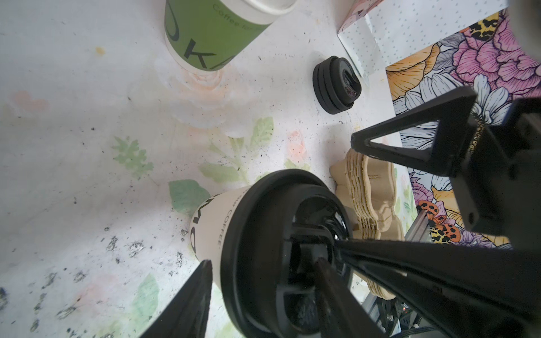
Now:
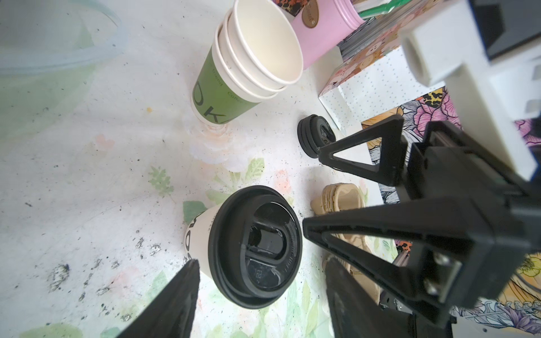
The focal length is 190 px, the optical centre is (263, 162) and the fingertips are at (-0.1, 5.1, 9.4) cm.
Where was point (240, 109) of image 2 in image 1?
[239, 43]
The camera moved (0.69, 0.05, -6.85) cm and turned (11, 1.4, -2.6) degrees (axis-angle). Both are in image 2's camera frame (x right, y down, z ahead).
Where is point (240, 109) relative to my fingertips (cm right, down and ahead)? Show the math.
Match in image 1: (239, 43)
Lens distortion: small
Corrected for the turn = (239, 43) rotated by (-11, -1.4, 2.6) degrees = (241, 88)
Disparity in y = 88 - 109 = -21 px
Pixels from centre = 88 - 162 = -74 px
Depth = (focal length * move down - pixels from centre * move ahead) / disparity = (190 * 0.05 - (-74) * (-6.85)) / (-21) = (9.5 - 506.9) / (-21) = -497.4 / (-21) = 23.7 cm
Right of the camera: about -2.9 cm
Down from the camera: about -6.2 cm
Offset = (right, down, depth) - fingertips = (-2.9, -6.2, 23.7) - (-0.1, 5.1, 9.4) = (-2.8, -11.3, 14.3) cm
Would the fingertips close on that exact spot? no
